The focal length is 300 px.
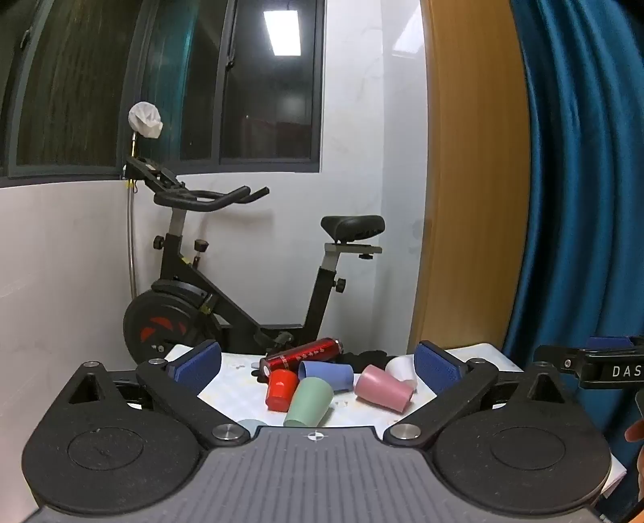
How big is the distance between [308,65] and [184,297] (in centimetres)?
113.0

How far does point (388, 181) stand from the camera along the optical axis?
1137 mm

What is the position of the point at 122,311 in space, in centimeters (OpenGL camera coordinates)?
(-87.8, -17.1, -110.9)

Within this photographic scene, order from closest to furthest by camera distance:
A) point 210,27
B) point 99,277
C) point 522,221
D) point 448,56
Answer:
1. point 448,56
2. point 522,221
3. point 99,277
4. point 210,27

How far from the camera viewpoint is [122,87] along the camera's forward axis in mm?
1043

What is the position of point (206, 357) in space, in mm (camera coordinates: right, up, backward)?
(-48, -35, -114)

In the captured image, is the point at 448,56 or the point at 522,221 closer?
the point at 448,56

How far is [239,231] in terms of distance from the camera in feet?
4.081

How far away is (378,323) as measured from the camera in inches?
49.26

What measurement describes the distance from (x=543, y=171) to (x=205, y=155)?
1.335 meters

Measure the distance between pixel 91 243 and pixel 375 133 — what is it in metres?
1.231

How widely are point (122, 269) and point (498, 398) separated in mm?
1396

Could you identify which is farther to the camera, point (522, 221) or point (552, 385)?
point (522, 221)

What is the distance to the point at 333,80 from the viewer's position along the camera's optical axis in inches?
42.95

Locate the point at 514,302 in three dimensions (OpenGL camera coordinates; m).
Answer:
(0.561, -0.089, -0.755)

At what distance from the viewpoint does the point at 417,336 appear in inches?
30.47

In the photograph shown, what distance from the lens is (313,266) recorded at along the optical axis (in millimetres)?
1298

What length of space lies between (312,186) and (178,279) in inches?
25.36

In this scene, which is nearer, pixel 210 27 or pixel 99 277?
pixel 99 277

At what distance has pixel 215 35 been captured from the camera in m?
1.091

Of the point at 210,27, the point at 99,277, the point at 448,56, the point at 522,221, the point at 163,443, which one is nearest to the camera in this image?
the point at 163,443

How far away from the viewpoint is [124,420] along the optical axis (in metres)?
0.055

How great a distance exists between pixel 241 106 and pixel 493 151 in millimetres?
1080
